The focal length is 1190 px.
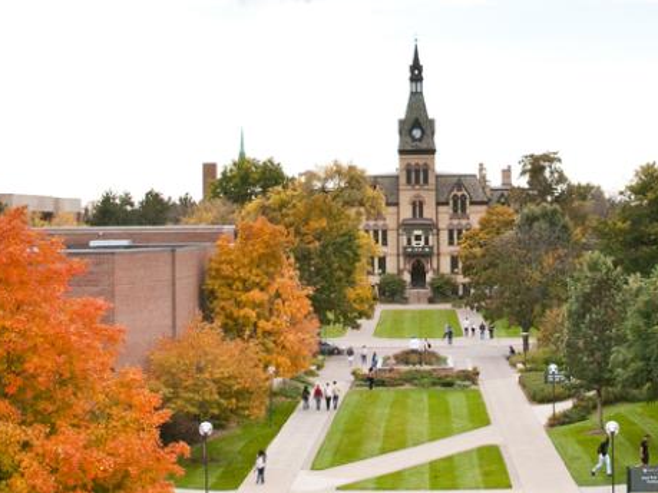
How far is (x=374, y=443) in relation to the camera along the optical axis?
136 feet

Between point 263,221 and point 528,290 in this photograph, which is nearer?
point 263,221

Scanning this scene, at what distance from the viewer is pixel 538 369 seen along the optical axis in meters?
60.3

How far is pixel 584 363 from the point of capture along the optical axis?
136 feet

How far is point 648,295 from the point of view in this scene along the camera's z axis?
36.3 meters

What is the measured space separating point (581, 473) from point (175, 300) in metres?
17.4

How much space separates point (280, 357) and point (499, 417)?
8968 millimetres

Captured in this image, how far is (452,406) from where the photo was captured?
50.1m

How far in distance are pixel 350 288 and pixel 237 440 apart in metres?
24.0

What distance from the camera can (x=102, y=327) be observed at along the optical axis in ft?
70.3

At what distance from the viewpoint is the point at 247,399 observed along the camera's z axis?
39834 mm

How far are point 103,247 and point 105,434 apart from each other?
30.6m

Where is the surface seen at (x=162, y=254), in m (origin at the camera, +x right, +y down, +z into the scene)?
(-6.04, 0.29, 43.93)

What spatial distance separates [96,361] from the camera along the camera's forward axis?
2038cm

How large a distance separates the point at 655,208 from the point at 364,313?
16.9 meters

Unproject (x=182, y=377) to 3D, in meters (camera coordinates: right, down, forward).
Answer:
(-4.69, 4.22, 38.69)

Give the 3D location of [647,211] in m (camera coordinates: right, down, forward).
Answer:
(16.97, -1.88, 62.76)

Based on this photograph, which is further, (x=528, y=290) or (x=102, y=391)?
(x=528, y=290)

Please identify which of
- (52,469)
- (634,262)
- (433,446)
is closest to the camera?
(52,469)

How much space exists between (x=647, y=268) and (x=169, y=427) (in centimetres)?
3294

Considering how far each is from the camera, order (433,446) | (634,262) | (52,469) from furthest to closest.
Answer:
1. (634,262)
2. (433,446)
3. (52,469)

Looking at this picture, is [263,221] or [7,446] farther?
[263,221]

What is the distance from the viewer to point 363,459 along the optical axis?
38694mm
